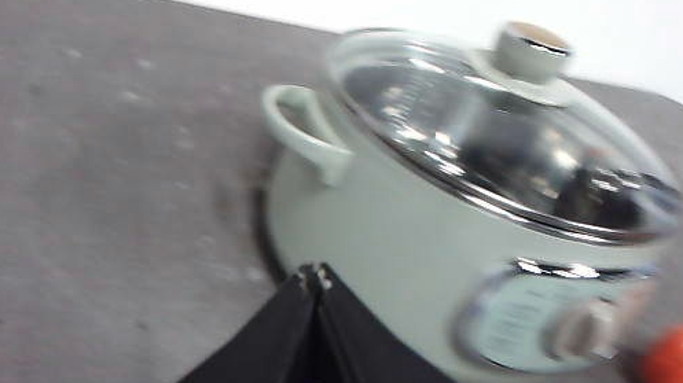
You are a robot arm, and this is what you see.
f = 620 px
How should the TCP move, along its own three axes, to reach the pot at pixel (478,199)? 8.0 cm to the right, 5.2 cm down, 16.1 cm forward
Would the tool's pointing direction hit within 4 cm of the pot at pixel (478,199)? no
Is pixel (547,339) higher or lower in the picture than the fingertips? lower
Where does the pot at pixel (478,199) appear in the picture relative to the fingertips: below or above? above
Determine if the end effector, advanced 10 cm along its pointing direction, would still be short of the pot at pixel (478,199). yes
